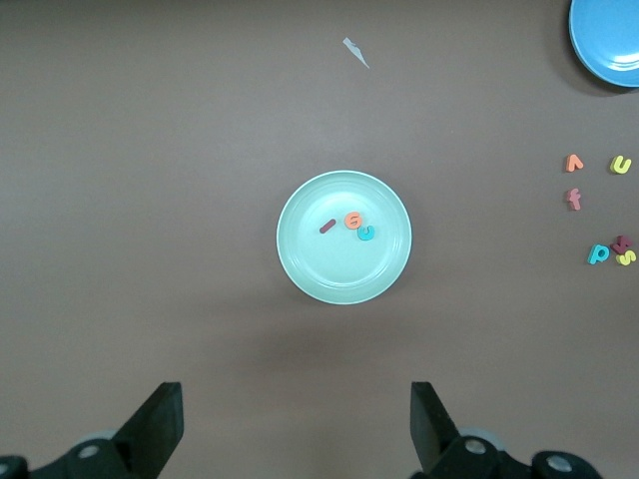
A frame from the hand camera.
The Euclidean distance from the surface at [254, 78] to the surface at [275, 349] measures forty-one centimetres.
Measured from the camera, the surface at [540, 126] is fifty-eight centimetres away.
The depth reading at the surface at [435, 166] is fifty-eight centimetres.
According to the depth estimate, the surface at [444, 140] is fifty-eight centimetres from the camera.
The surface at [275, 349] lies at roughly sixty-one centimetres from the camera.
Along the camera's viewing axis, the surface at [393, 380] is sixty-two centimetres out.
